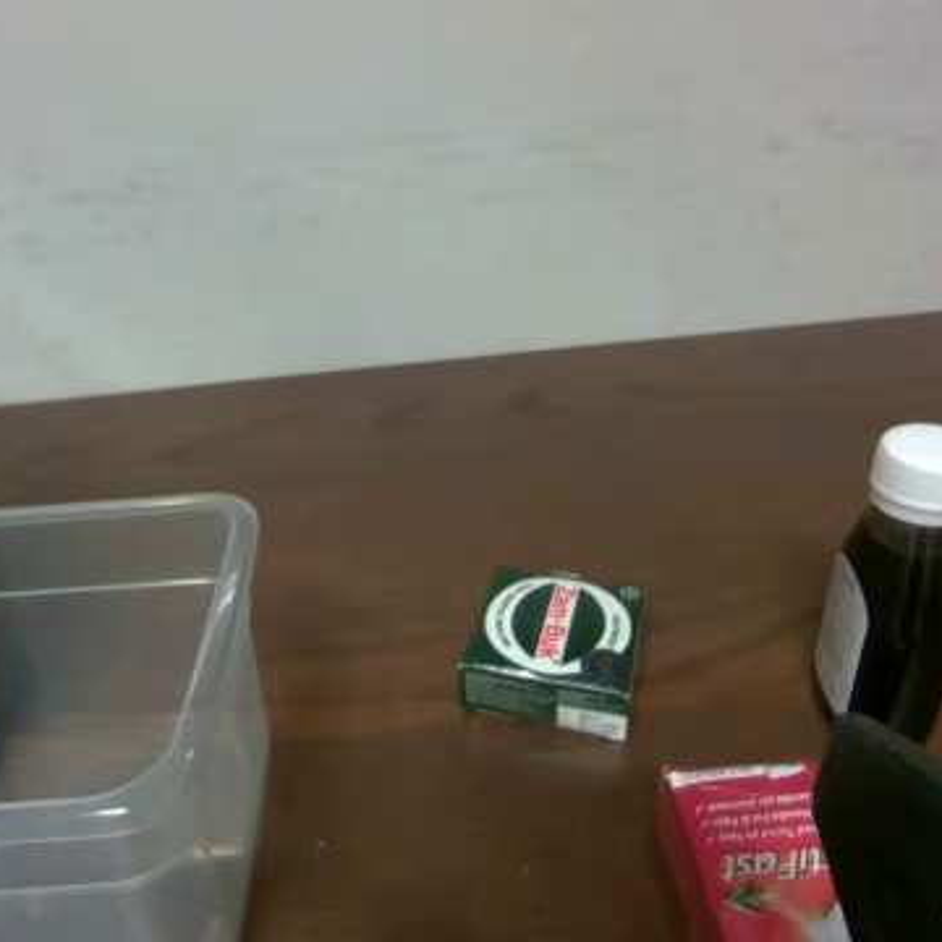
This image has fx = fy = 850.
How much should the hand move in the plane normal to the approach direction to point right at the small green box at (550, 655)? 56 millimetres to the right / 123 millimetres down
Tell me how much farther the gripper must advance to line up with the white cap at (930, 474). ~153 millimetres
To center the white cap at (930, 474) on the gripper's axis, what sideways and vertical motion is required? 156 millimetres to the right / 33 millimetres down
